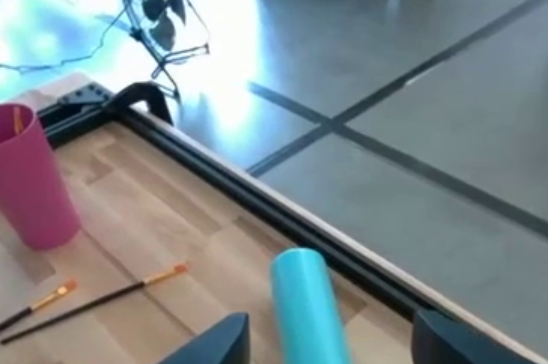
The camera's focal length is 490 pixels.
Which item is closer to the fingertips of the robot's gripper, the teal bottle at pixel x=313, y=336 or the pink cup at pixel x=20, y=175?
The teal bottle.

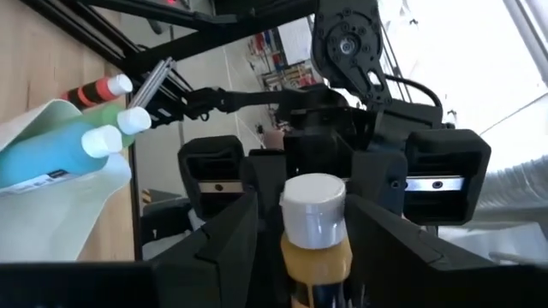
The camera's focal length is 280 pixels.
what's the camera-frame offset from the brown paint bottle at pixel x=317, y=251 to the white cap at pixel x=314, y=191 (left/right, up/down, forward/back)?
Left 0.001 m, then up 0.024 m, then forward 0.001 m.

